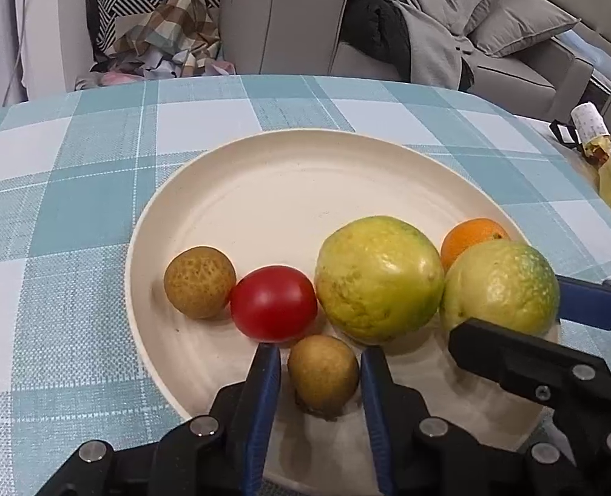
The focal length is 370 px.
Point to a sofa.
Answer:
(287,15)

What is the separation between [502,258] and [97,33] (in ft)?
5.893

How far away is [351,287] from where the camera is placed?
14.9 centimetres

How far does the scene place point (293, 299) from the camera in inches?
6.09

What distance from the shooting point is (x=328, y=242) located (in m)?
0.168

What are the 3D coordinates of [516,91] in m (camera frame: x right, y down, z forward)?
(0.829, -0.633, 1.219)

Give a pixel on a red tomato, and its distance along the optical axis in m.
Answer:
[273, 303], 0.152 m

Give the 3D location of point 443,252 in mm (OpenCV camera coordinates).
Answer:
(80, 2, 209)

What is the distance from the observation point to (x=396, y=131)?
33.8 centimetres

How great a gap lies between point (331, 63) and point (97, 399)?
103.2 cm

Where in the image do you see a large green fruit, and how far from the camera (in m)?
[505, 286], 0.146 m

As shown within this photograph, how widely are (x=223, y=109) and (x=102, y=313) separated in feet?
0.718

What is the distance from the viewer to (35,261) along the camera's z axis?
0.591 ft

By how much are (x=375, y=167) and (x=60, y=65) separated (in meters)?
1.119

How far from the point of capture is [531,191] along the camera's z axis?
0.321 m

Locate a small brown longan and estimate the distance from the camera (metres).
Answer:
(323,376), 0.133 metres

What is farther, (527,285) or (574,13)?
(574,13)

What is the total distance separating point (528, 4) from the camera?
113.8cm

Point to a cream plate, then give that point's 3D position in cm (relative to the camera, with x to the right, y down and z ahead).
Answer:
(271, 182), at (-2.2, -4.3, 24.0)

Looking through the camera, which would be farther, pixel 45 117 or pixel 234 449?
pixel 45 117

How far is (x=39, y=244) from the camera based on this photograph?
0.189m

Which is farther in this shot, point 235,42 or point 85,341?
point 235,42

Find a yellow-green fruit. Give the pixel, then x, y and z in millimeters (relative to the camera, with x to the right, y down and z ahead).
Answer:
[380,279], at (30, 12, 146)
